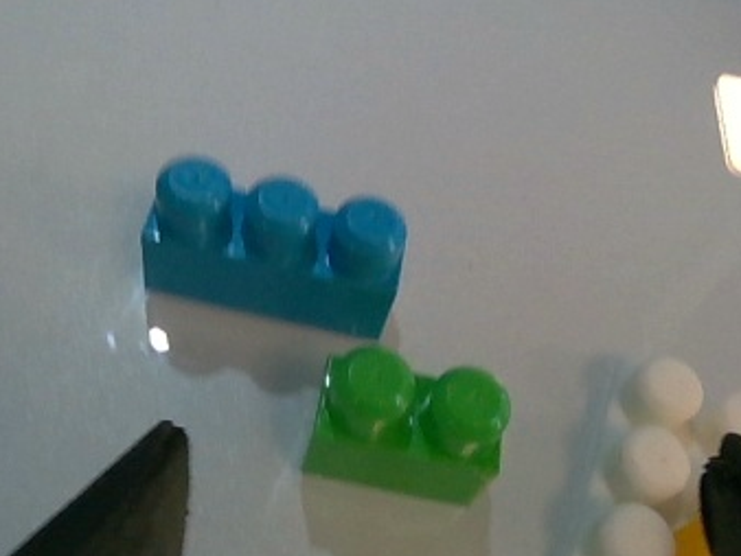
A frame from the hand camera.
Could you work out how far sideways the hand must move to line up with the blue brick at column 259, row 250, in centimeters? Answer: Left: 4.6 centimeters
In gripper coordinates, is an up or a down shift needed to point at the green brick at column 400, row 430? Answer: Down
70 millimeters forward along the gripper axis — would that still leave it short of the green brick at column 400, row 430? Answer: Yes
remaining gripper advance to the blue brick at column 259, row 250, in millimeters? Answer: Around 194 millimeters
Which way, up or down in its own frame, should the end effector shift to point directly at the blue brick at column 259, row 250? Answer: Down
